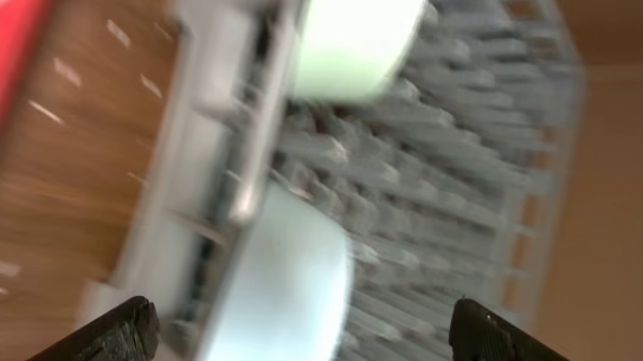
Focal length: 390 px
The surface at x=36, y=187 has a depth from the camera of 18 cm.
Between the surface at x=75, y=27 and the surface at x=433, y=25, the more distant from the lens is the surface at x=433, y=25.
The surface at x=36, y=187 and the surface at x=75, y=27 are 8 cm apart.
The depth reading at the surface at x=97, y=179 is 20 cm.
